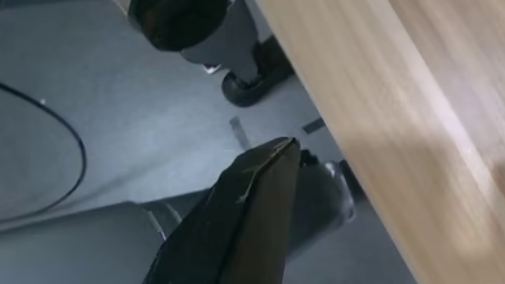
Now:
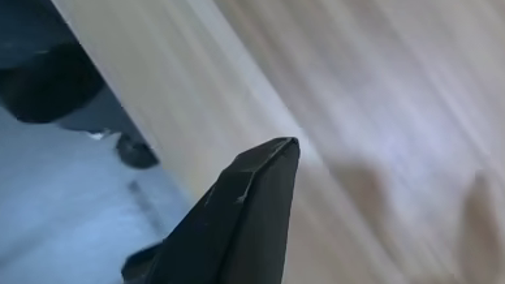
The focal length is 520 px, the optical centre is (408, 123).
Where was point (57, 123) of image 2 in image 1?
[183, 53]
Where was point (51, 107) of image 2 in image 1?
[179, 37]
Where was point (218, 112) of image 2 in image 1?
[344, 24]
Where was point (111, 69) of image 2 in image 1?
out of view
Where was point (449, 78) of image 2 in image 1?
out of view
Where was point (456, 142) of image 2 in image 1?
out of view
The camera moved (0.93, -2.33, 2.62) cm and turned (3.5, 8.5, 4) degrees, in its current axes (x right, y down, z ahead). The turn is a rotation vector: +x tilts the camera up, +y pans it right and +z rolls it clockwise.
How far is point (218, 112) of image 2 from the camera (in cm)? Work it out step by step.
Match in image 1: (344, 24)
Lens distortion: small
Corrected for the turn = (344, 24) rotated by (-3.5, -8.5, -4) degrees = (259, 62)
Shift in y = 62 − 112 = -50 px
Pixels from centre = 62 − 123 = -61 px
Depth = (focal length × move down − pixels from centre × move ahead) / shift = (520 × (-2.33) − (-61) × 2.62) / (-50) = (-1211.6 − (-159.82)) / (-50) = -1051.78 / (-50) = 21.0 cm
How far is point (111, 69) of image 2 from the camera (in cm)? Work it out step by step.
Match in image 1: out of view, so can't triangulate
Depth by eye ≈ 20.3 cm
